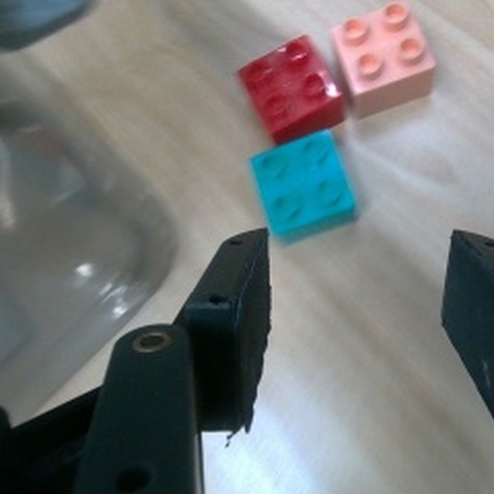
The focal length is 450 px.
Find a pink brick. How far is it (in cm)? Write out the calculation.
Position in the image: (379, 44)
Endpoints: (343, 72), (427, 43)
Size in pixels = sqrt((427 - 343)**2 + (72 - 43)**2) = 89 px
Physical size ~ 3.2 cm
Depth = focal length * physical size / size in pixels = 450 * 3.2 / 89 = 16.2 cm
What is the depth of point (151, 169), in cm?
19.1
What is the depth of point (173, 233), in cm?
18.3
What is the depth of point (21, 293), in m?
0.186
